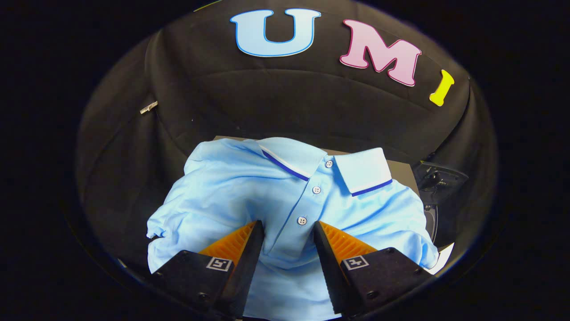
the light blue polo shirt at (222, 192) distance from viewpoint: 14.2 cm
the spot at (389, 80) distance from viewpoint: 40.1 cm
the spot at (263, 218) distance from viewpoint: 13.1 cm
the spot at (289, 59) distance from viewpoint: 39.9 cm
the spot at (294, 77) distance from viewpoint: 47.2 cm
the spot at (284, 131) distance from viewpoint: 72.4 cm
